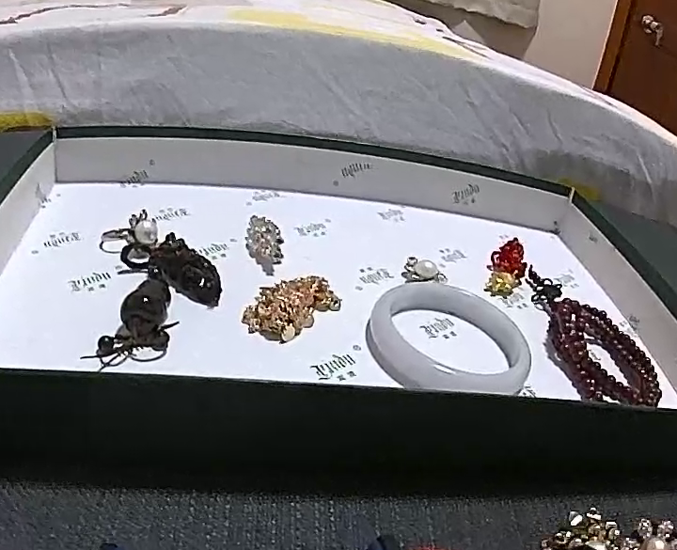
Answer this for the image: the spot at (180, 499) closer to the camera than the spot at (297, 30)? Answer: yep
Which is farther from the spot the photo was taken from, the spot at (558, 87) or the spot at (378, 214)? Answer: the spot at (558, 87)
What depth does the camera see the spot at (192, 109) at (m)? Answer: 0.501 m
